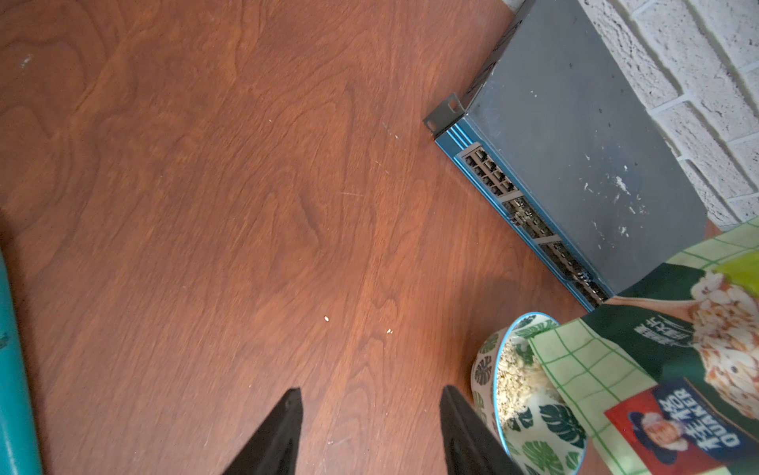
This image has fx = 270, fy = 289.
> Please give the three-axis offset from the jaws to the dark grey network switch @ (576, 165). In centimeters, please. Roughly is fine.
23 centimetres to the right, 3 centimetres up, 24 centimetres forward
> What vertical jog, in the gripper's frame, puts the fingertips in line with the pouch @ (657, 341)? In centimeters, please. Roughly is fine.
5 centimetres down
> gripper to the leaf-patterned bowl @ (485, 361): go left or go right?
right
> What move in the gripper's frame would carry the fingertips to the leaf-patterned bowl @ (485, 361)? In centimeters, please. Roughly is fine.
9 centimetres to the right, 9 centimetres down, 9 centimetres forward
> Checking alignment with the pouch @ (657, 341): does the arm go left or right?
right
